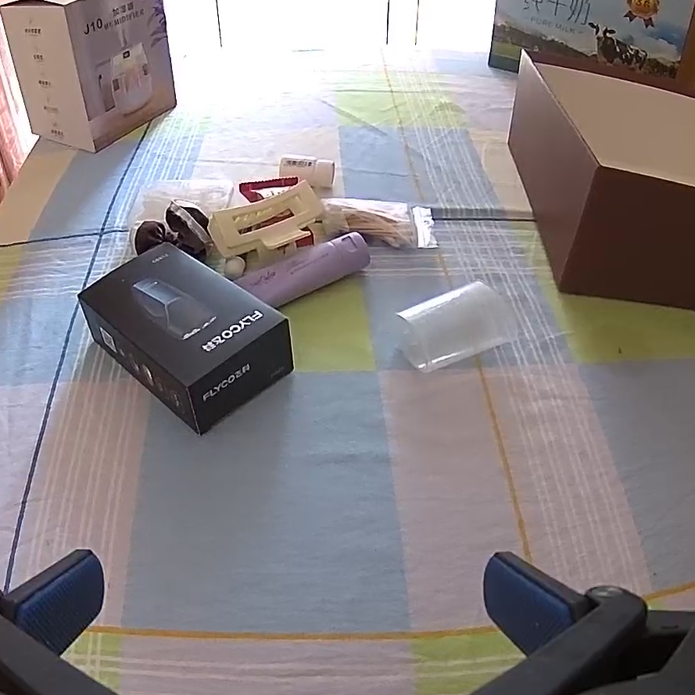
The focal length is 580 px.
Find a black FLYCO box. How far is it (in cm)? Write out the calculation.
Position in the image: (177, 325)
Edge pixels: (140, 382), (231, 281)
Size in pixels = √((231 - 140)² + (382 - 281)²) = 136 px
Actual size ≈ 8.5 cm
Distance from the camera = focal length · actual size / size in pixels = 580 · 8.5 / 136 = 36.2 cm
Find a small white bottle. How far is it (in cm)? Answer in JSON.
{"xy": [290, 166], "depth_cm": 48.4}
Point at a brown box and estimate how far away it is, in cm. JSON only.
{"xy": [664, 195], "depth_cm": 32.3}
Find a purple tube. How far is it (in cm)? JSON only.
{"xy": [320, 265], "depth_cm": 40.8}
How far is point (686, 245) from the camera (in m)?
0.352
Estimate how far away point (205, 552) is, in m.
0.301
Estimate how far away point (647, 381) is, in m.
0.362
